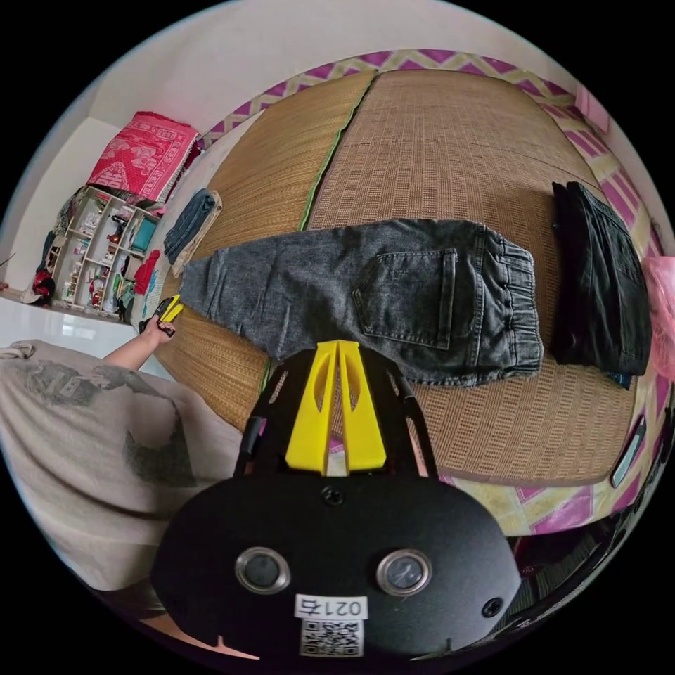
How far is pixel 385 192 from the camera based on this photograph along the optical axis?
16.05 inches

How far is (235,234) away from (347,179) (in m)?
0.444

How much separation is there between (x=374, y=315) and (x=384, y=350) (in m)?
0.068

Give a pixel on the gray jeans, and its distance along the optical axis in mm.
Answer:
(365, 295), 379 mm

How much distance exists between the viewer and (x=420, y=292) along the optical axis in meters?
0.334

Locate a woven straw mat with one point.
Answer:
(436, 140)

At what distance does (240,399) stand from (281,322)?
0.251 m

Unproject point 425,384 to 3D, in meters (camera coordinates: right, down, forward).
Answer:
(0.148, 0.067, 0.326)

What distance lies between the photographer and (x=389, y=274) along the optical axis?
0.358 meters

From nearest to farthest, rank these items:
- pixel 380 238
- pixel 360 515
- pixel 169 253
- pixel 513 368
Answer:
1. pixel 360 515
2. pixel 513 368
3. pixel 380 238
4. pixel 169 253

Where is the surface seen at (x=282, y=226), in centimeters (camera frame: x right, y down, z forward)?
(-17.3, -35.1, 51.7)

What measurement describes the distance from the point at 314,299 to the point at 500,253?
0.375m

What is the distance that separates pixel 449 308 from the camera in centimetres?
30.2

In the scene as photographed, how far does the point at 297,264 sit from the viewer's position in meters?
0.464

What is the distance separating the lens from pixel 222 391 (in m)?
0.539

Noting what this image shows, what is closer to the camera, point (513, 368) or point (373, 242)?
point (513, 368)

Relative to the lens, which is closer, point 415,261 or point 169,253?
point 415,261

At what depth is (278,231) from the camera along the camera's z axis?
519 mm

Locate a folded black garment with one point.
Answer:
(598, 281)

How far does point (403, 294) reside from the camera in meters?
0.349
